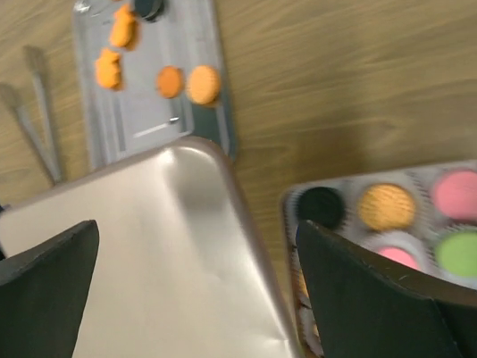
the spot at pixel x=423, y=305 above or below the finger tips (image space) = Below
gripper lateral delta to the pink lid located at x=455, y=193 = Right by 0.228 metres
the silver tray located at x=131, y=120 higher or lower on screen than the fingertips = Higher
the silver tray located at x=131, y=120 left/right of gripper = Left
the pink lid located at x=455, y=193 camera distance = 0.302 metres
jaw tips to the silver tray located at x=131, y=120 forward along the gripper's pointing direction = 0.350 metres
